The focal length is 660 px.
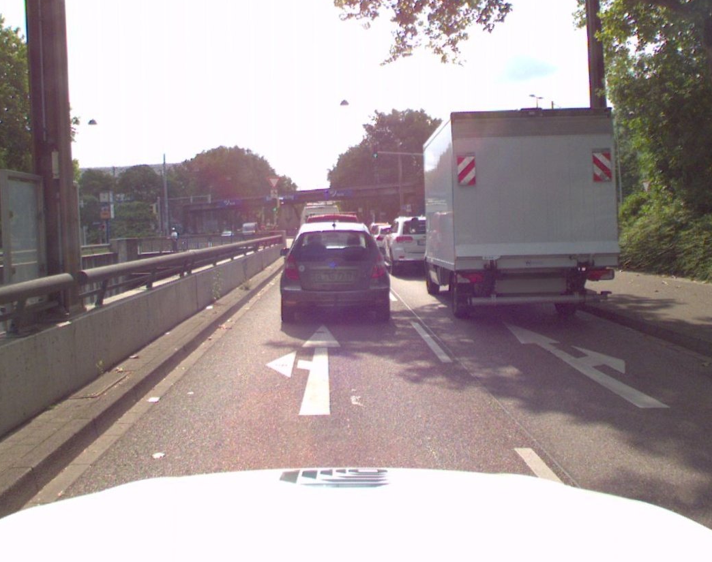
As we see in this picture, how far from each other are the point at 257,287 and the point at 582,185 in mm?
8008

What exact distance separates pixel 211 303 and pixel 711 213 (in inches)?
419

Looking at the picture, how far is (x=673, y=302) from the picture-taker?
10.7m

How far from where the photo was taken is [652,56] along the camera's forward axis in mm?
14874

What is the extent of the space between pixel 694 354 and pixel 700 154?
1004cm

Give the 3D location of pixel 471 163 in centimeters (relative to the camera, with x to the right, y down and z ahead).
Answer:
(171, -175, 988)

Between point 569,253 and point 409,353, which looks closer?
point 409,353

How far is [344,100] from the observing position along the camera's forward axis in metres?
37.8

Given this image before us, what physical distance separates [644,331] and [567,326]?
1.02 m

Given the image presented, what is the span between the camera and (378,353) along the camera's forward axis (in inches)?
313

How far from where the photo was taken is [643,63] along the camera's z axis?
668 inches

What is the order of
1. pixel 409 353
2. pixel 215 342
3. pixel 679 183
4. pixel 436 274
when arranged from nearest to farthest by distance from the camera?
pixel 409 353
pixel 215 342
pixel 436 274
pixel 679 183

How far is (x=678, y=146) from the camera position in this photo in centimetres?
1632

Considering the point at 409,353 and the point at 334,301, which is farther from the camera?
the point at 334,301

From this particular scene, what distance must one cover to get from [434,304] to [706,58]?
8.46 metres

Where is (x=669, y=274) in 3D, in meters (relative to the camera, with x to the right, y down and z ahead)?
(6.75, -0.20, 14.76)

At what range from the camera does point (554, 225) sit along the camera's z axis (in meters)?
9.85

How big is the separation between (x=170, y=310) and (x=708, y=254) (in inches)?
420

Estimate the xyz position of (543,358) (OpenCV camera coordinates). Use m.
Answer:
(2.07, 0.83, 7.61)

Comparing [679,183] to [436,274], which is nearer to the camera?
[436,274]

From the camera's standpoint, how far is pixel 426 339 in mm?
8943

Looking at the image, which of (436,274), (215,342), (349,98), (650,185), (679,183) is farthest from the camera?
(349,98)

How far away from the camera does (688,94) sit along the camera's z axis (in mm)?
15552
